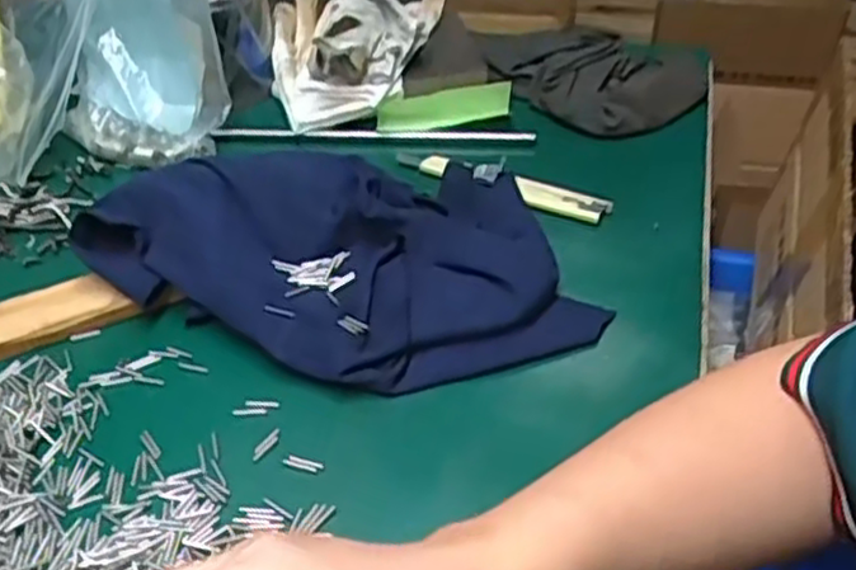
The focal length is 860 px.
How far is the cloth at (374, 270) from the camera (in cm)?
50.7
